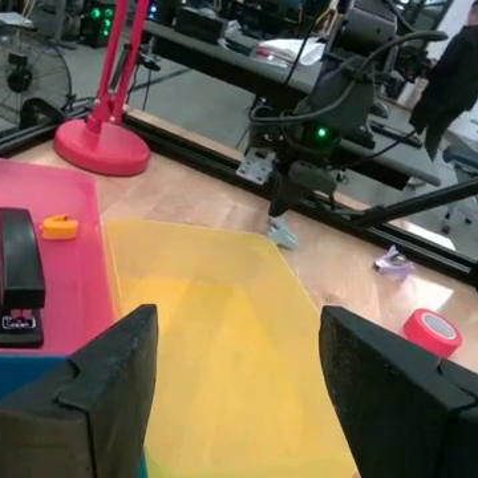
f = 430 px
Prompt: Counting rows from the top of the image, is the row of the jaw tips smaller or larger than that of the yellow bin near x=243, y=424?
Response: The row number is smaller for the jaw tips.

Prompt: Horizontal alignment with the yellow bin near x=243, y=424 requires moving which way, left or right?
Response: Right, judging by the image.

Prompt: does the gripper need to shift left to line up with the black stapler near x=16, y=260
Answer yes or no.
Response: yes

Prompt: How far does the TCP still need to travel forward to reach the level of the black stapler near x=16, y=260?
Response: Approx. 21.8 centimetres.

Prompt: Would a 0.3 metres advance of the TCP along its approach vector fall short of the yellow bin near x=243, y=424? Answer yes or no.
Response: no

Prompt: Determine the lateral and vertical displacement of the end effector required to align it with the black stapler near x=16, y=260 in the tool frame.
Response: Go 15.3 centimetres left and 7.4 centimetres down.

